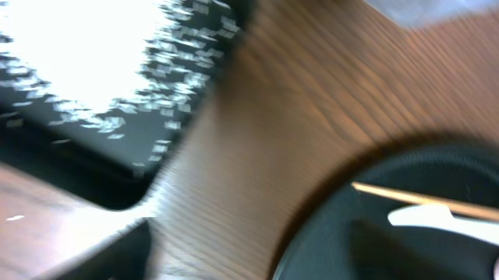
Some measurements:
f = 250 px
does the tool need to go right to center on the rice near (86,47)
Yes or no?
no

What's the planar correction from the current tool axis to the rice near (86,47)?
left 12.3 centimetres; up 5.3 centimetres

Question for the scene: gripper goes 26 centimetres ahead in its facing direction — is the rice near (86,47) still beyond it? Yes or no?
no

